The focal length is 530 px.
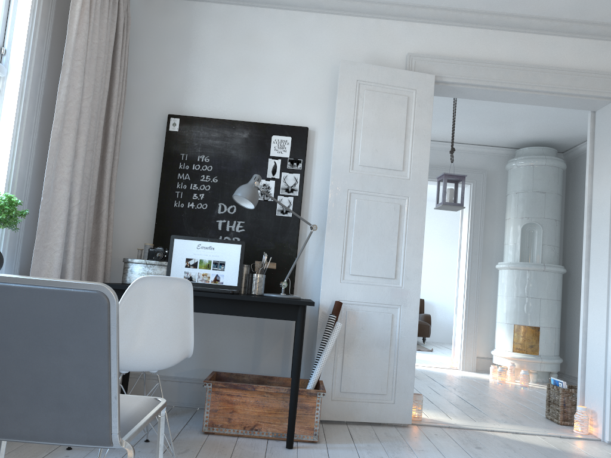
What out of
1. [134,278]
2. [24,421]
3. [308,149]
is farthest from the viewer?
[308,149]

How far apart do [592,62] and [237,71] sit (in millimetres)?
2494

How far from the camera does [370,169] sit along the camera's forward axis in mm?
3479

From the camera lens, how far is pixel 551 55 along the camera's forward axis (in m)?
3.71

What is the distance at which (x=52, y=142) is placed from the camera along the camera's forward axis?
8.69 feet

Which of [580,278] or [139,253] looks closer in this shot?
[139,253]

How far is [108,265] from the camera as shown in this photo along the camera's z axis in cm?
336

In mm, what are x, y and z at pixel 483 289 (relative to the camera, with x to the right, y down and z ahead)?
(2220, 634, 6595)

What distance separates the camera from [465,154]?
6.75 metres

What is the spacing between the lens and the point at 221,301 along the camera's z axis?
2.79 metres

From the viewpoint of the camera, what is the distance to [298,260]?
3.54 metres

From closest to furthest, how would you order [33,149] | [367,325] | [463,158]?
[33,149] → [367,325] → [463,158]

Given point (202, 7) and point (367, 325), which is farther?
point (202, 7)

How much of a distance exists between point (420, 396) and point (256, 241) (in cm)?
152

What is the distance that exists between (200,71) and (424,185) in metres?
1.72

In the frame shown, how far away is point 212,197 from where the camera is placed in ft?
11.5

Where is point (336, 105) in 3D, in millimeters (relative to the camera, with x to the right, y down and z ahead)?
(205, -874, 3464)

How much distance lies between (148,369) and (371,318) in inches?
61.7

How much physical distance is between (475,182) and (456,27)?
3.23 meters

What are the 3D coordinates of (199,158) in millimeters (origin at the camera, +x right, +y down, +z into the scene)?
(-707, -537, 3533)

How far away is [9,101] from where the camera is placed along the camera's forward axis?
106 inches

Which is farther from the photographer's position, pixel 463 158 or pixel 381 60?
pixel 463 158

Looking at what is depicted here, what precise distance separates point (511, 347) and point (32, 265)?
5162 millimetres
